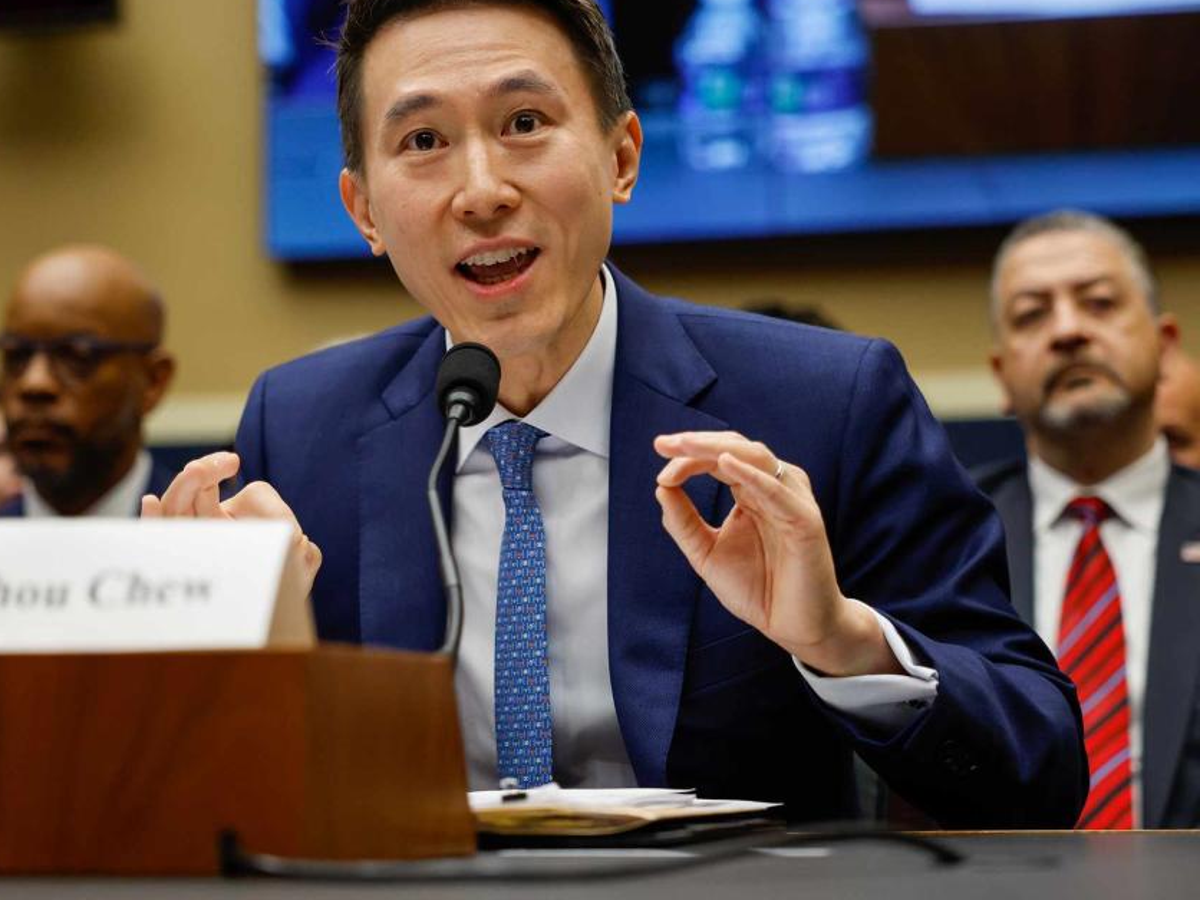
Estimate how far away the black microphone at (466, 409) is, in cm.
272.7
